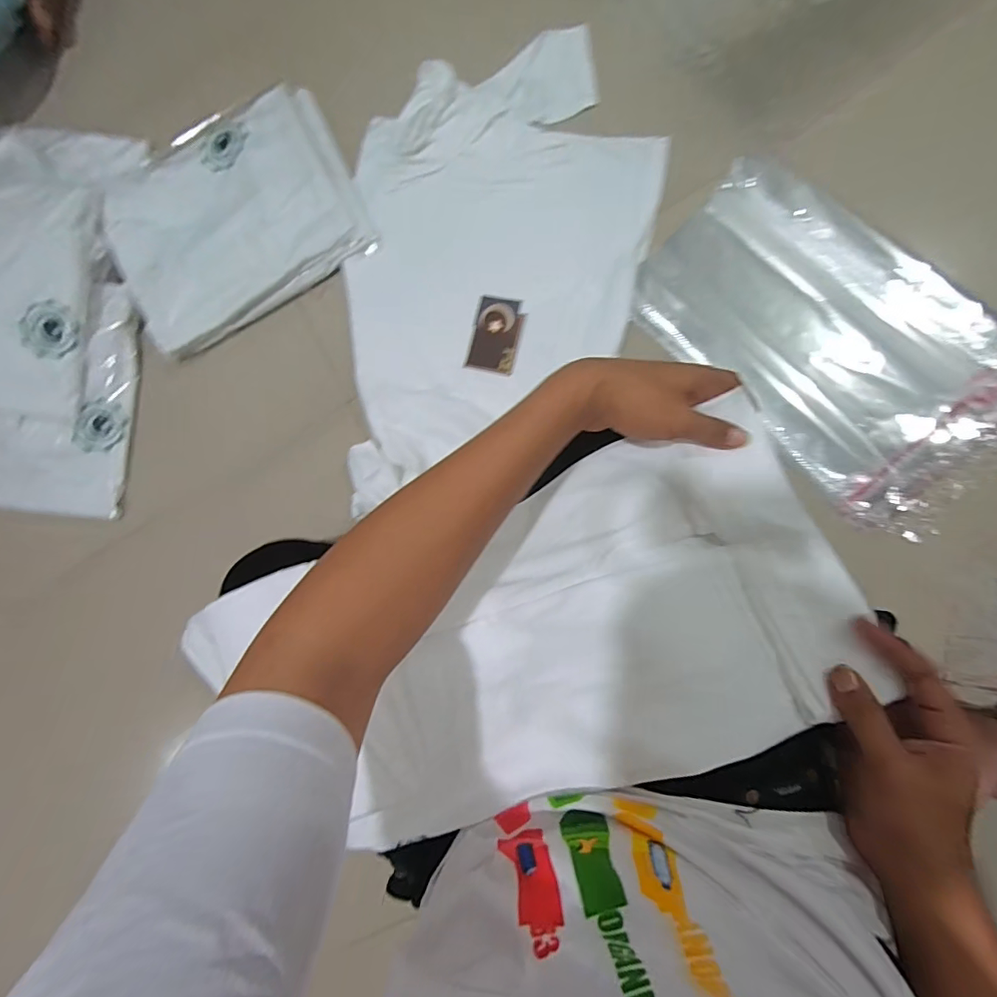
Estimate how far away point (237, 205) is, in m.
0.640
